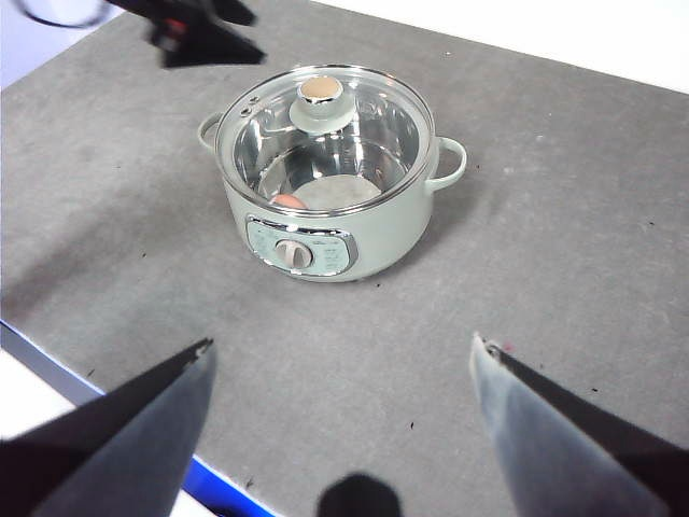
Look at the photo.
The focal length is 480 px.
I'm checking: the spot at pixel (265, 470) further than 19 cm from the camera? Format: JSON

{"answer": true}

